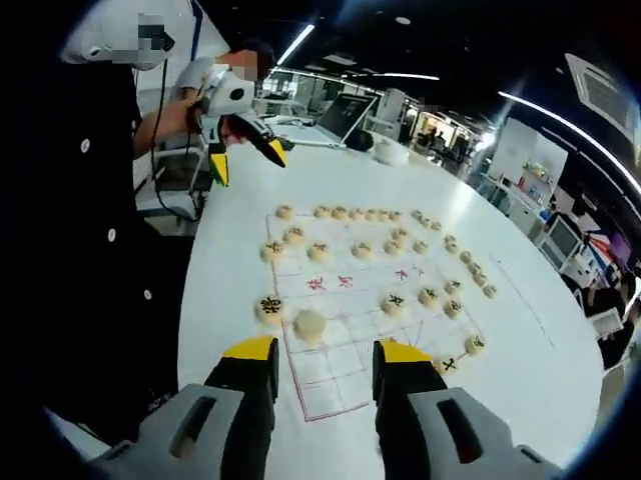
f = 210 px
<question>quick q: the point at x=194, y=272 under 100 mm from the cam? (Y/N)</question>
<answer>N</answer>
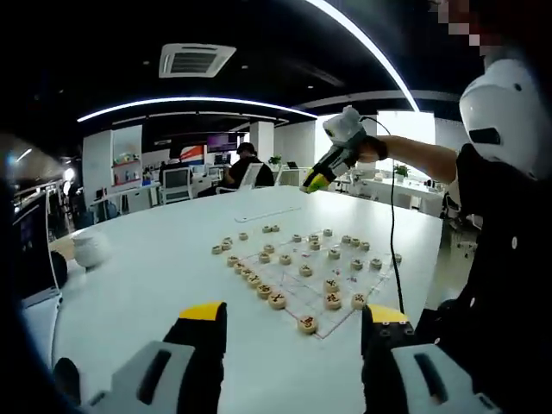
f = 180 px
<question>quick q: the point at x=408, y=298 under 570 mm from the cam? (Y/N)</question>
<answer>Y</answer>
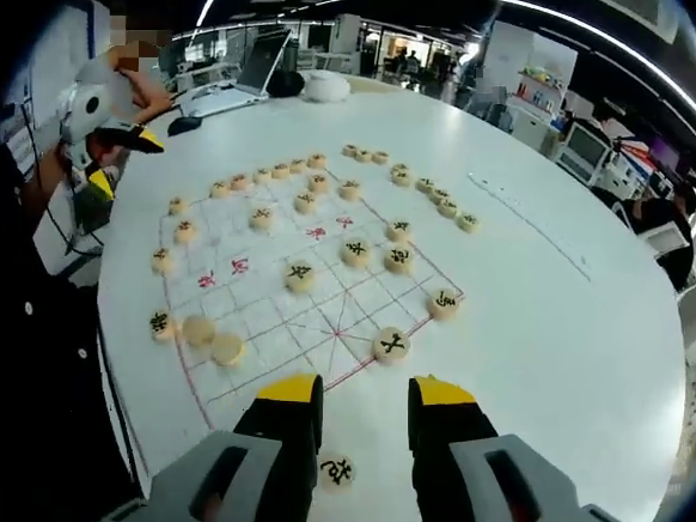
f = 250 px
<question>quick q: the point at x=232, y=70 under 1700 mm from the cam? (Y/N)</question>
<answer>N</answer>
